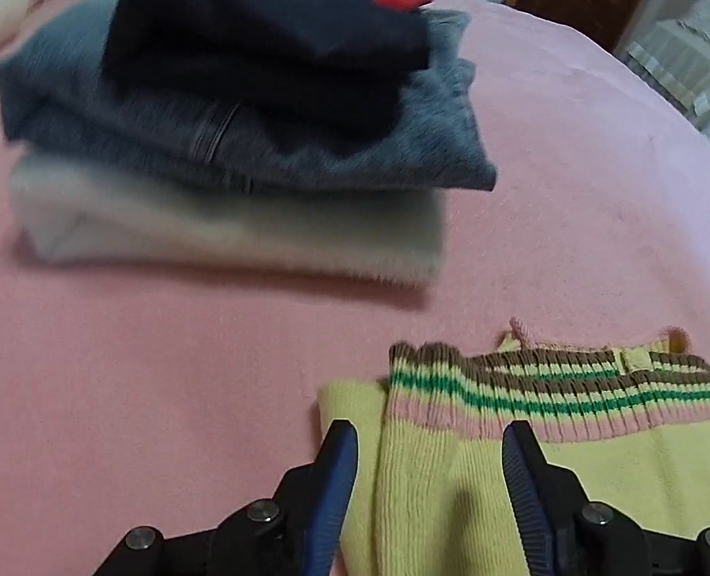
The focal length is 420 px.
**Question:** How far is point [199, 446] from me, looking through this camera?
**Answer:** 153mm

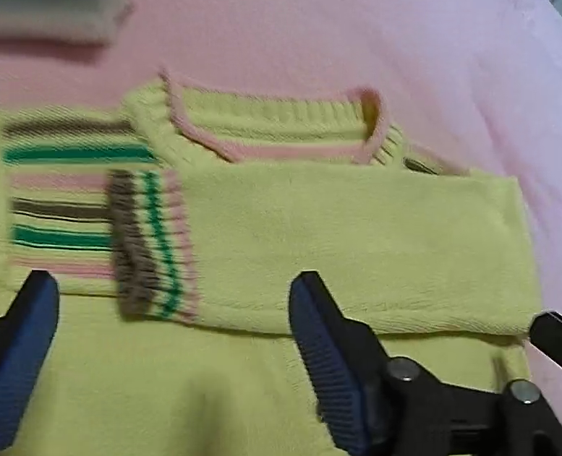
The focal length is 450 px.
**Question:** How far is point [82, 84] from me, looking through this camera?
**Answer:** 230mm

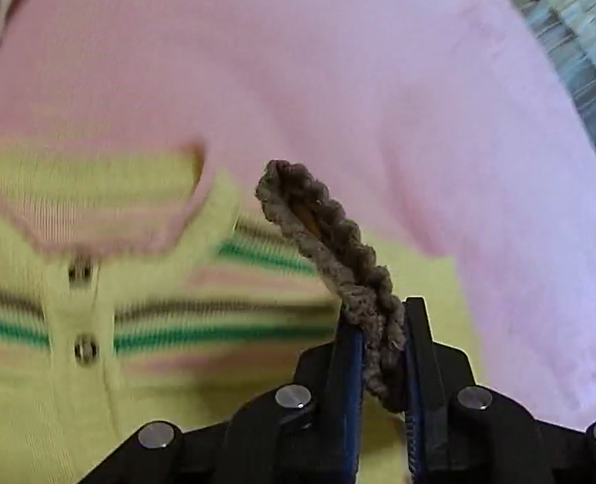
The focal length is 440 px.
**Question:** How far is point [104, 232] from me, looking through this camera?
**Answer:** 217mm

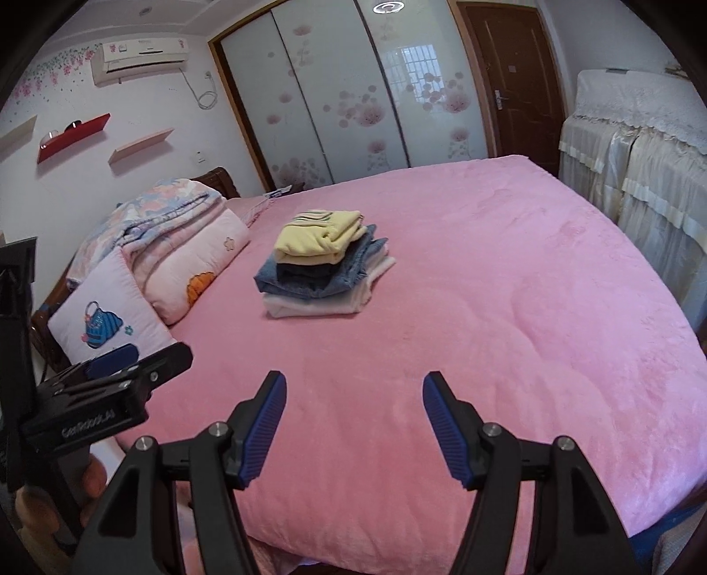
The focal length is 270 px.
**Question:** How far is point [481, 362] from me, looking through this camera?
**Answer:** 406mm

